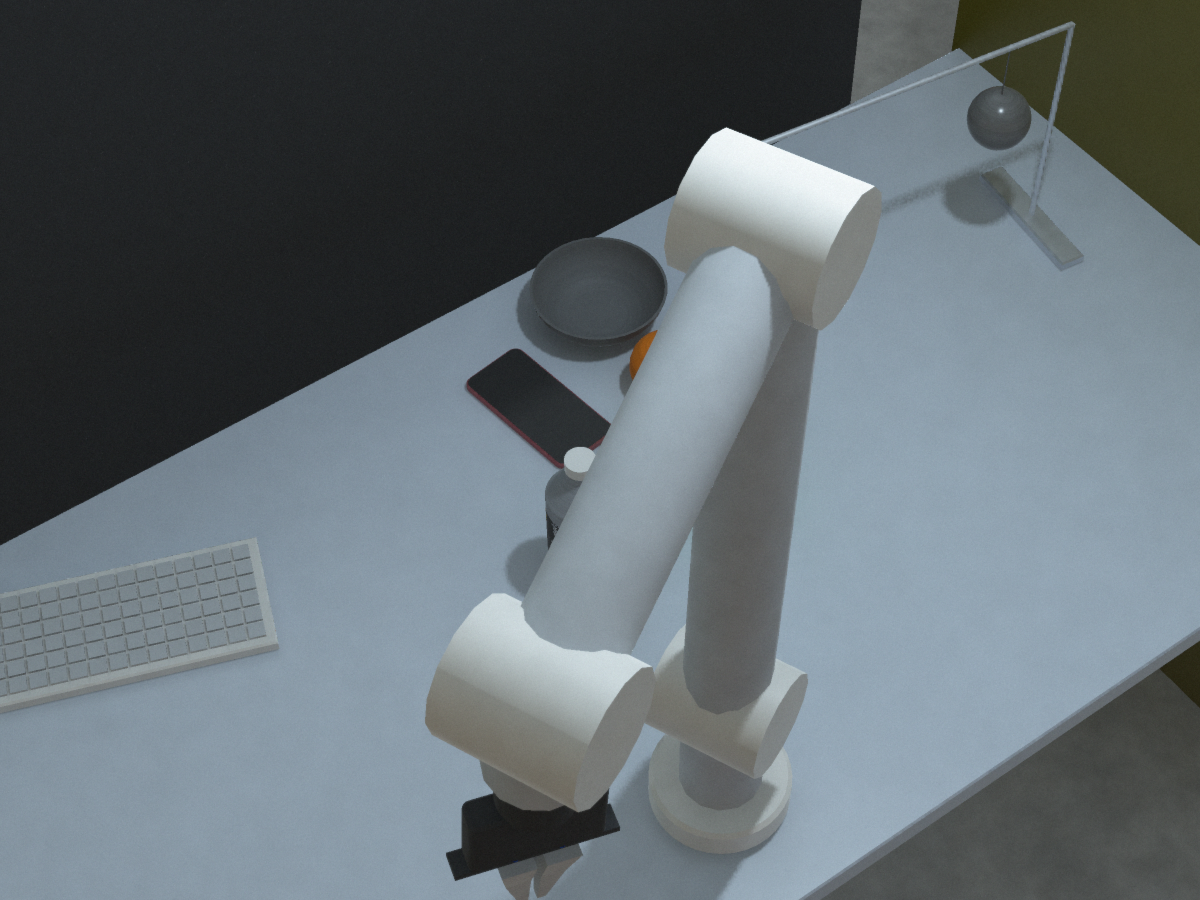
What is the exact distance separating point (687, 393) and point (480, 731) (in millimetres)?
244

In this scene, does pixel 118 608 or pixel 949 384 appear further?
pixel 949 384

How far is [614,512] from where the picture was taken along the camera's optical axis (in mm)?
1281

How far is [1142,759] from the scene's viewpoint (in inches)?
107.33

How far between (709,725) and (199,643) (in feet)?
1.78

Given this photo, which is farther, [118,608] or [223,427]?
[223,427]

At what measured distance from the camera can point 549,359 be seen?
87.77 inches

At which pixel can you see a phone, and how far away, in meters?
(537,406), 2.179 meters

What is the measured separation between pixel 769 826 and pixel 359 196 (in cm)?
91.1

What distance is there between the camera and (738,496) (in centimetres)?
150.9

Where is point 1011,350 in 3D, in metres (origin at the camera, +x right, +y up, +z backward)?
(0.441, 0.107, -2.229)

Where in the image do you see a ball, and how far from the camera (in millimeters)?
(999,118), 2142 millimeters

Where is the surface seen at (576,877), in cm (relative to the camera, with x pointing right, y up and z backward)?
(-2.1, -38.2, -185.8)

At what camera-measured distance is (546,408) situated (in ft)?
7.14

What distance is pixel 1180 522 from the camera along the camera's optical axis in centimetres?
208.7

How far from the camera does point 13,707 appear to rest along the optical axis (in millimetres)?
1966

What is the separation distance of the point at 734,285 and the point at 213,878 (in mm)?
854

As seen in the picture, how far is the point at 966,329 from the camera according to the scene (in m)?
2.25

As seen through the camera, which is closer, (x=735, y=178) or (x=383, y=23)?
(x=735, y=178)
